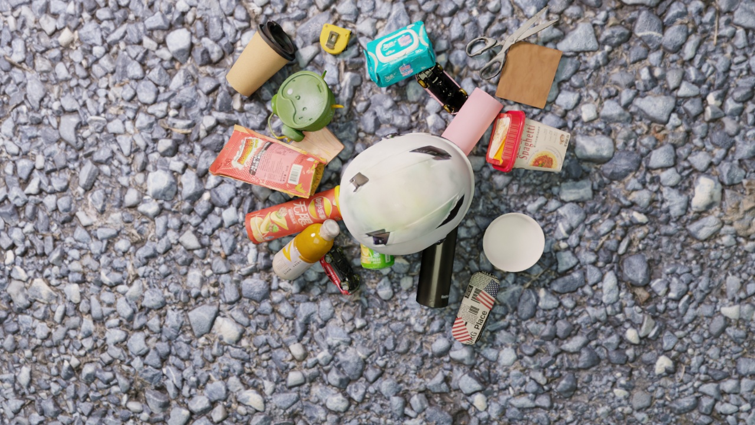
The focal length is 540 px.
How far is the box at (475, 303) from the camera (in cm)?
113.4
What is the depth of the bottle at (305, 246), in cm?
110.0
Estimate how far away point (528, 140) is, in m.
0.981
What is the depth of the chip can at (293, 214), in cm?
112.0
